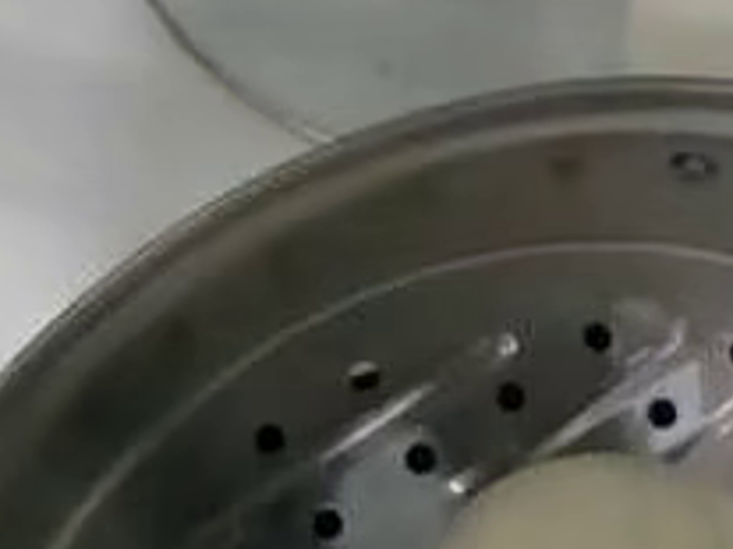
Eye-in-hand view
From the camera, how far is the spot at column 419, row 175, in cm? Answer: about 21 centimeters
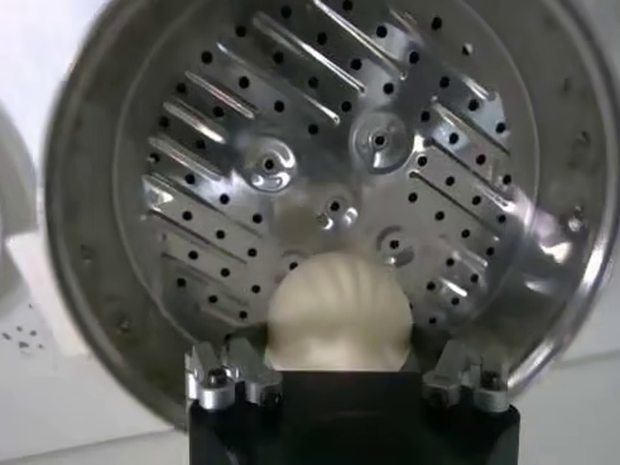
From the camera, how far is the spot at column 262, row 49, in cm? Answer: about 23 centimeters
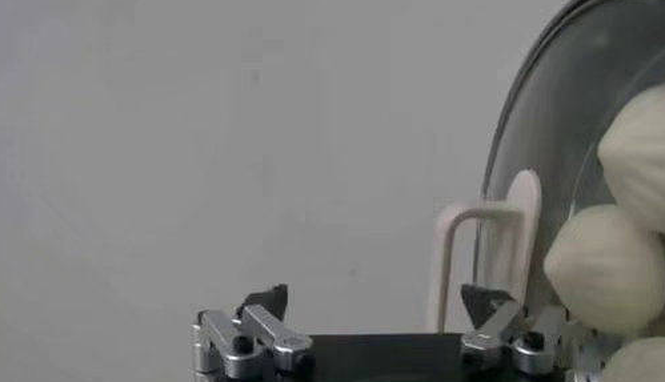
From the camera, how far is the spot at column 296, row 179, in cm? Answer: about 53 centimeters
